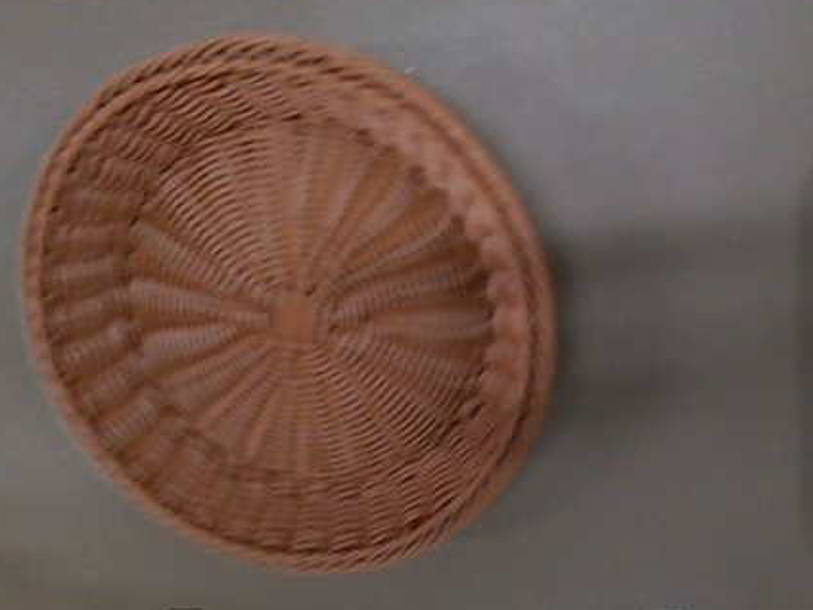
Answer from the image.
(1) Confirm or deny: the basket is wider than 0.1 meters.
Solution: yes
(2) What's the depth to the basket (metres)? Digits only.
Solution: 0.433
